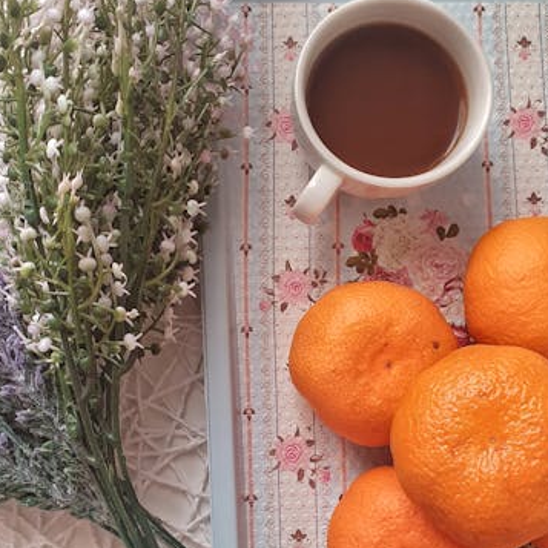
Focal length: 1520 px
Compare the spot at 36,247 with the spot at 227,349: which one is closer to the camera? the spot at 36,247
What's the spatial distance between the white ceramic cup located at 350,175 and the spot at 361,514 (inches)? approximately 5.5 in
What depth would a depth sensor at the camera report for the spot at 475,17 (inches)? approximately 26.8 in
